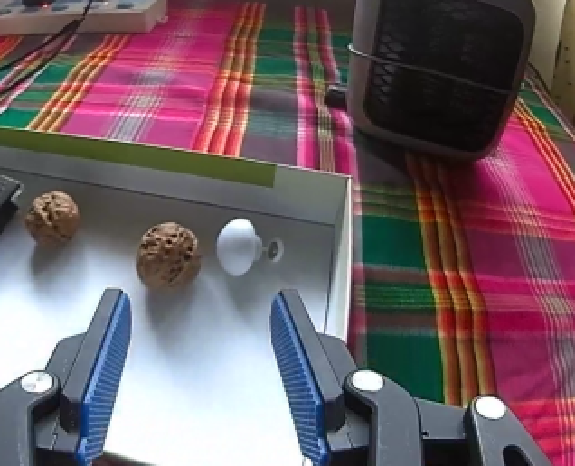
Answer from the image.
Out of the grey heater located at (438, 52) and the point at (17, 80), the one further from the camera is the point at (17, 80).
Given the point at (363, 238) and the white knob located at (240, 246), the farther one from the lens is the point at (363, 238).
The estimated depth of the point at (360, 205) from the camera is ten inches.
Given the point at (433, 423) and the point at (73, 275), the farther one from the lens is the point at (73, 275).
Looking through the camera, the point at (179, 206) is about nine inches away.
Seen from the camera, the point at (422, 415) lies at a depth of three inches.
